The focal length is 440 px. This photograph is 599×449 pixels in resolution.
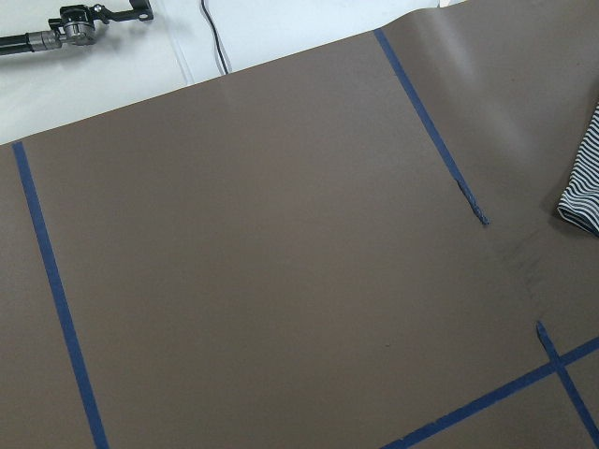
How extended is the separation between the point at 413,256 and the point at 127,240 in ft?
0.902

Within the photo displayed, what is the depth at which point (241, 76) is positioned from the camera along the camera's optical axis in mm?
469

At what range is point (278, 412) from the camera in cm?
38.0

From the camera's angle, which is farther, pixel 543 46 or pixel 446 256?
pixel 543 46

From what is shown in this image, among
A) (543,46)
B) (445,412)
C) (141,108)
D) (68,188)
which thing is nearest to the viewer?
(445,412)

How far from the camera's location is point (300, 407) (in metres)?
0.382

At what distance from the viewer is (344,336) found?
15.84 inches

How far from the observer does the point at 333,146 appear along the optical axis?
0.455m

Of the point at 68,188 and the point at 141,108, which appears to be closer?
the point at 68,188

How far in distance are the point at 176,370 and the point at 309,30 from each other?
0.465m

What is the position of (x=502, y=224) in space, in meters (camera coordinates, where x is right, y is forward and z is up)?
(0.207, 0.446, 0.002)

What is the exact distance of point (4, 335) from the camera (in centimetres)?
37.9

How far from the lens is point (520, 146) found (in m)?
0.474

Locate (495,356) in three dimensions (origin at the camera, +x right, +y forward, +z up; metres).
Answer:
(0.183, 0.408, -0.122)

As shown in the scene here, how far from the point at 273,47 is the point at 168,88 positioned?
5.87 inches

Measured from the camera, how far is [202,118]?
0.452 metres

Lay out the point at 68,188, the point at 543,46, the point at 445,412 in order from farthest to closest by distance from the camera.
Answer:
the point at 543,46 → the point at 68,188 → the point at 445,412

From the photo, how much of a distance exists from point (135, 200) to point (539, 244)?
16.02 inches

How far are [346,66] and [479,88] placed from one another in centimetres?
15.2

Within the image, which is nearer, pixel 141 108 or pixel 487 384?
pixel 487 384

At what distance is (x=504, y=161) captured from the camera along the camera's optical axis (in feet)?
1.532

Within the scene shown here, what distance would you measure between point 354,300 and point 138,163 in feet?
0.825

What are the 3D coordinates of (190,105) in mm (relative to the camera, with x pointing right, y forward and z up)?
(-114, 455, 127)
